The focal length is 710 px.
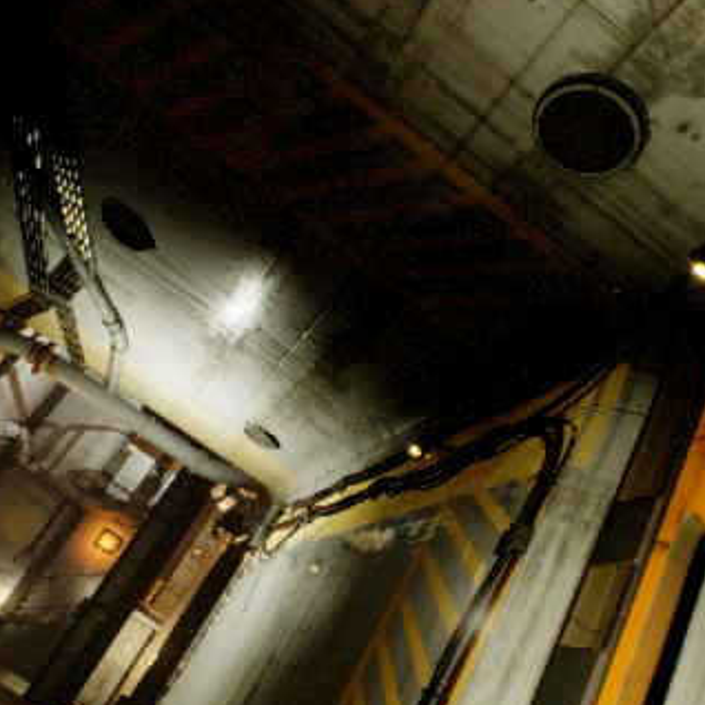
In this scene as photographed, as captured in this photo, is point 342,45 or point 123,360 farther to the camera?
point 123,360

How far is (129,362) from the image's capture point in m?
14.8

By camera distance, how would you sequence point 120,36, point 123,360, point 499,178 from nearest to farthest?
point 499,178
point 120,36
point 123,360

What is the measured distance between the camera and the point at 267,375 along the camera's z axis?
38.7ft

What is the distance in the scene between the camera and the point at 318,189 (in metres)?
7.51

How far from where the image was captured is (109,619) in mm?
19761

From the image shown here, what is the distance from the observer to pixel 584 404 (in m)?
6.14

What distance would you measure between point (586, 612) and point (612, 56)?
3.65 meters

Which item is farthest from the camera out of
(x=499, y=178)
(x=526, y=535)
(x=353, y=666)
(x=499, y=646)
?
(x=353, y=666)

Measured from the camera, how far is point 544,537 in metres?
5.33

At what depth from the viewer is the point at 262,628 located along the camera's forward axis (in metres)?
10.7

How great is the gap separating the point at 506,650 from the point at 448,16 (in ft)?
14.9

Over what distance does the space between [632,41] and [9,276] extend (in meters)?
12.8

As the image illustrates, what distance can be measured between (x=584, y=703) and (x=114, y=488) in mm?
25822

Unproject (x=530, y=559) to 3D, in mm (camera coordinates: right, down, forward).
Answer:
(1336, 1576, 5243)

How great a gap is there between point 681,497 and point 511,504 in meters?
1.99

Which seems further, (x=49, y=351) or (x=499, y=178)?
(x=49, y=351)

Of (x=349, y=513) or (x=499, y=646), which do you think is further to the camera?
(x=349, y=513)

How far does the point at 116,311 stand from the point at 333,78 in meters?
7.96

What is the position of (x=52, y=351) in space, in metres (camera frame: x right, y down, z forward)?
(-7.08, 0.04, 16.56)

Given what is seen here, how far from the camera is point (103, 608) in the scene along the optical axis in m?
19.5

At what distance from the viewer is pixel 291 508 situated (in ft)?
48.3

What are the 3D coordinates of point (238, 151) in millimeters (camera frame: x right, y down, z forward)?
(-1215, -2074, 7684)
